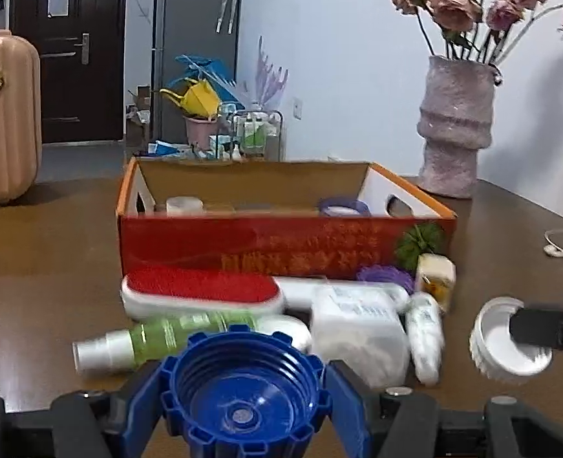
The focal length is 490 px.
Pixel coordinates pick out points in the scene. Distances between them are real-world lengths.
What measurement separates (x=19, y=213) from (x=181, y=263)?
0.310 m

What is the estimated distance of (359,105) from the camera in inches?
63.09

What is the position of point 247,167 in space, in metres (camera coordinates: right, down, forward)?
(-0.045, -0.082, 0.636)

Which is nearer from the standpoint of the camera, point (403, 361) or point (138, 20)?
point (403, 361)

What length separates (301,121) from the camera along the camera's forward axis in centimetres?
212.1

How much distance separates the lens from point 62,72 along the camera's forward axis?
4.328 meters

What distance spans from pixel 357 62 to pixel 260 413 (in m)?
1.619

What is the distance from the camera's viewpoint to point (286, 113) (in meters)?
2.285

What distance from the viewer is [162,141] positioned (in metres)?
3.269

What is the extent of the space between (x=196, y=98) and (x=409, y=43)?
5.661 feet

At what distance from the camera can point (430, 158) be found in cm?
82.6

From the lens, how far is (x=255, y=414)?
132 mm

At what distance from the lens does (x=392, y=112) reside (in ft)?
4.654

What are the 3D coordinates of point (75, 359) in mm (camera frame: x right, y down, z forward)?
(-147, 94, 316)

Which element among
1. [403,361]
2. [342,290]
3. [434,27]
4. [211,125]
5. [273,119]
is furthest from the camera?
[211,125]

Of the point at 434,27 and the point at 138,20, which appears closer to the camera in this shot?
the point at 434,27

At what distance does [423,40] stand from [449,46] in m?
0.545

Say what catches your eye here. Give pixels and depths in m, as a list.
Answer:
- white container [353,332]: 0.312 m
- red cardboard box [282,248]: 0.437 m
- green spray bottle [172,335]: 0.312 m
- blue ribbed cap [244,400]: 0.135 m
- red brush [205,290]: 0.375 m
